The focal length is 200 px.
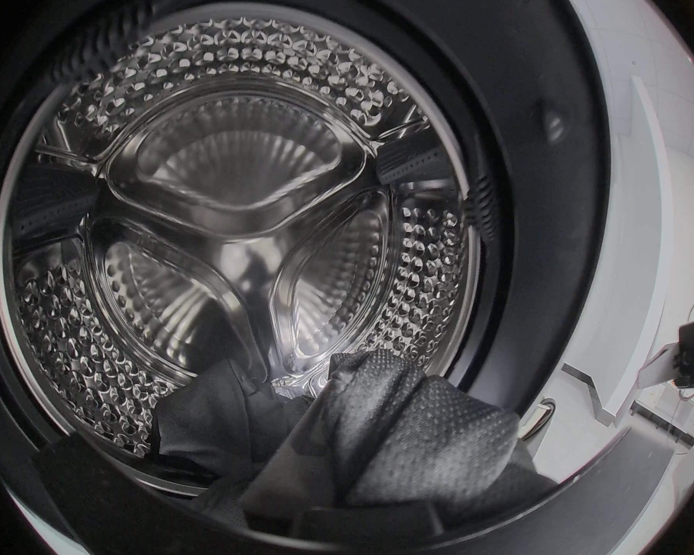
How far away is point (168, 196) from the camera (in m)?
0.191

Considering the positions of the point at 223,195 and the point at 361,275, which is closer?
the point at 223,195

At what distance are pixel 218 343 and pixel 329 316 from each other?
0.650 feet

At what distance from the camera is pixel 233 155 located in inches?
8.64

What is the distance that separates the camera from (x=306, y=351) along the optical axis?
35.3cm

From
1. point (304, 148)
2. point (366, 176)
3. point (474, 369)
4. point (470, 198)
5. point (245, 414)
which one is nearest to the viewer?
point (470, 198)

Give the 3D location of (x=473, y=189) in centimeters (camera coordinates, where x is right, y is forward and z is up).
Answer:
(6.8, 9.1, 4.7)

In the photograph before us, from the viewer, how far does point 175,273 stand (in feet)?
0.723

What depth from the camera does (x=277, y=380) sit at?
34.2 cm

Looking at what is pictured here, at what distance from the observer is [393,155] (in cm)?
23.9

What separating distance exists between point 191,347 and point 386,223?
400 mm

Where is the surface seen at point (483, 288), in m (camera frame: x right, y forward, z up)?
(0.098, 0.127, -0.008)

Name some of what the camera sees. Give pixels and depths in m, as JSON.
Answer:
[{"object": "drum", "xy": [233, 171], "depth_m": 0.223}]

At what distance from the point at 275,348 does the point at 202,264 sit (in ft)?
0.581

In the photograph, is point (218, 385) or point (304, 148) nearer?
point (218, 385)

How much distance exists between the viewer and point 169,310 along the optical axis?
0.239m

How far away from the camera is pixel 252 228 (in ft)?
0.794

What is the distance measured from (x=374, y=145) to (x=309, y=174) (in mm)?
122
